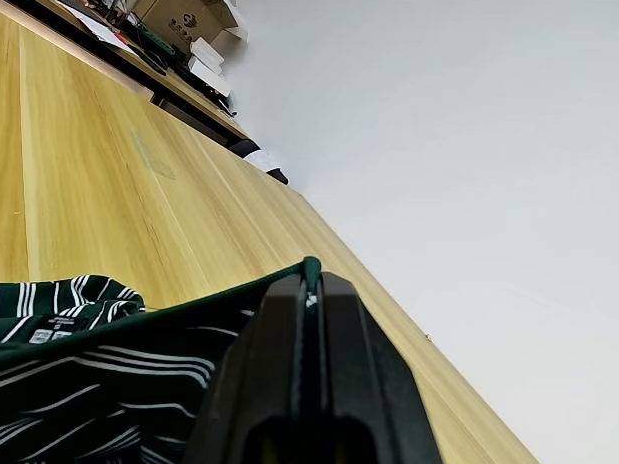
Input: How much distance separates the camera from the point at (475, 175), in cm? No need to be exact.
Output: Roughly 77 cm.
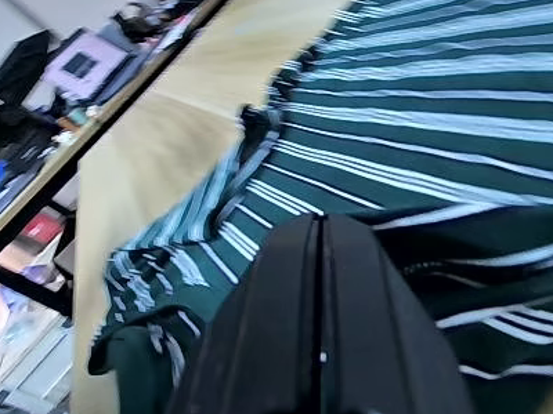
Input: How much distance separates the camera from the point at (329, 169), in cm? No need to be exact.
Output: Roughly 25 cm.
